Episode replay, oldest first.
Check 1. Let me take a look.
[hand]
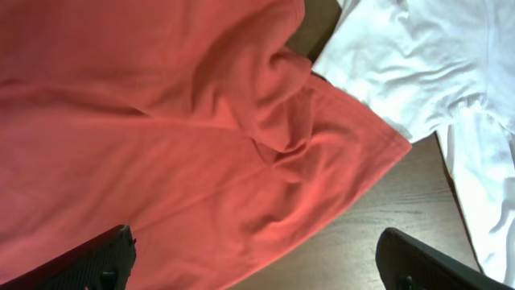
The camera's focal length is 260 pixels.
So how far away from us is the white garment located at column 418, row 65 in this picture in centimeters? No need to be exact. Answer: 28
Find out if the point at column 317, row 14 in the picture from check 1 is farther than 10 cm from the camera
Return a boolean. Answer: True
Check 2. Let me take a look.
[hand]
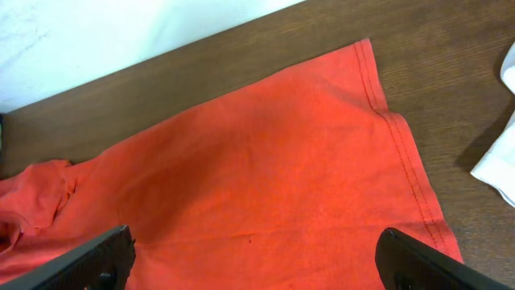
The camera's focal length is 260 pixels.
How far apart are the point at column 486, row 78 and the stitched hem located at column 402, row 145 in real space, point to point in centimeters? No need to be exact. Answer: 9
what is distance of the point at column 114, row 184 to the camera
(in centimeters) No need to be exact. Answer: 35
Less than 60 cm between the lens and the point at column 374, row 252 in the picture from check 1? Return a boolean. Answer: True
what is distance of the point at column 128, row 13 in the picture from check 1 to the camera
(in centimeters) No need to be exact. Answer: 29
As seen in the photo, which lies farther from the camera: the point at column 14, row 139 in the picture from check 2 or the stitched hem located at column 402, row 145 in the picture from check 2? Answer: point at column 14, row 139 in the picture from check 2
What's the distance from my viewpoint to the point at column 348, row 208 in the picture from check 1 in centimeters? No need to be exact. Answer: 31
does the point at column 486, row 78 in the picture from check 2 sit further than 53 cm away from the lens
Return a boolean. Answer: False
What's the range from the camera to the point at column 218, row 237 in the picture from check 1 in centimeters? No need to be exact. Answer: 32
